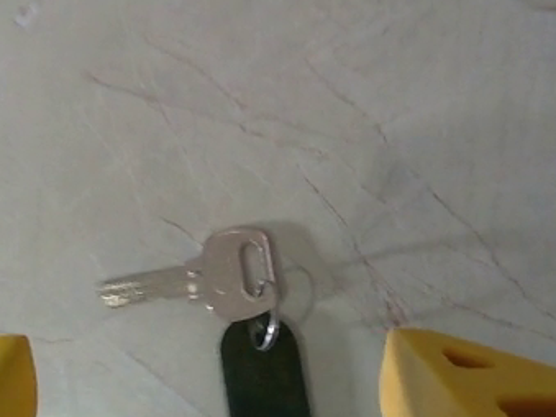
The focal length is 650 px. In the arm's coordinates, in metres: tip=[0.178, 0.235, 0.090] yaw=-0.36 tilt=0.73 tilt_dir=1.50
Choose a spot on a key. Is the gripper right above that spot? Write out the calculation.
Key: pixel (233, 276)
Going straight down, the gripper lands at: (283, 326)
Gap right in the image ~ -0.013 m
Gap up in the image ~ 0.013 m
Image right, in the arm's axes = (cos(yaw), sin(yaw)) = (cos(-0.36), sin(-0.36)) = (0.936, -0.352)
Image up, in the arm's axes = (-sin(yaw), cos(yaw)) = (0.352, 0.936)
Move = gap right * image right + gap up * image up = -0.013 * (0.936, -0.352) + 0.013 * (0.352, 0.936) = (-0.008, 0.017) m
Goal = tip + move = (0.178, 0.235) + (-0.008, 0.017) = (0.170, 0.252) m
Length of the move = sqrt((-0.008)**2 + 0.017**2) = 0.019 m
Lined up (within 0.02 m)? 0.019 < 0.02, so yes
